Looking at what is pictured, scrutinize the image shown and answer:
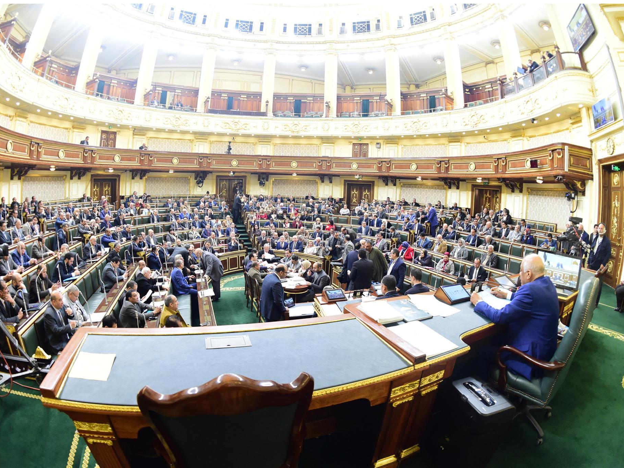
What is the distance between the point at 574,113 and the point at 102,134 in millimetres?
21567

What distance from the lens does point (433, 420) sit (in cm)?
250

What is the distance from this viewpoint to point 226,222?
1191cm

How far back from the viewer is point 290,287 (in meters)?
6.37

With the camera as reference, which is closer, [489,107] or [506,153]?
[506,153]

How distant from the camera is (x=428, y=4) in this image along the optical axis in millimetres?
18383

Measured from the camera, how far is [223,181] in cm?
2119

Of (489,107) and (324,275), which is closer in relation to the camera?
(324,275)

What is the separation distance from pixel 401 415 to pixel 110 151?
60.0 ft

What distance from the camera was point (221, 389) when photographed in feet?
3.42

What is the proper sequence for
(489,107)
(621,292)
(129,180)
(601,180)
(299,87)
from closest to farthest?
(621,292) → (601,180) → (489,107) → (129,180) → (299,87)

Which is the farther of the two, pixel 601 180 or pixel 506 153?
pixel 506 153

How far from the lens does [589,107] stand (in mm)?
10354

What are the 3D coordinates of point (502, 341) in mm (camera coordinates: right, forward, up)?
(1631, 2824, -918)

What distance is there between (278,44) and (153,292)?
19.4m

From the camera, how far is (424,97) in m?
21.1

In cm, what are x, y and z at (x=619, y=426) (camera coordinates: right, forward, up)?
(284, 307, -178)

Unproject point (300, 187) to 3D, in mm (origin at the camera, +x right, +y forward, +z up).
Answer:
(-795, 21568, 3051)

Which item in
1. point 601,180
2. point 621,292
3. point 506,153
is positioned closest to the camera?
point 621,292

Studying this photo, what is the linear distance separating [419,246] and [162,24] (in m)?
18.9

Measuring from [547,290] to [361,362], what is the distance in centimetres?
172

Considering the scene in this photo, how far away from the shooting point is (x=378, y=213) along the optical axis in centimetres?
1461

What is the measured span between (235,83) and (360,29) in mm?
9757
